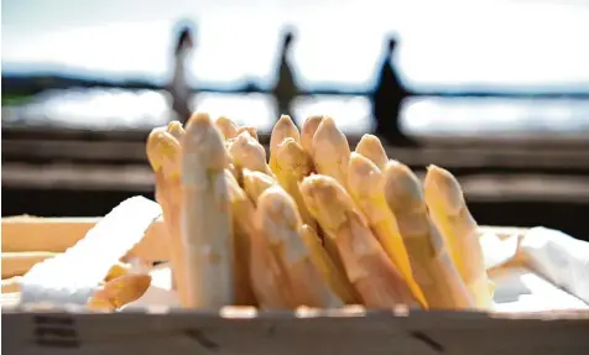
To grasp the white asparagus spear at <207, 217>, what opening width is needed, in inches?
Around 0.9 inches
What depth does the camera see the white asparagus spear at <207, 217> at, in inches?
Around 21.6 inches
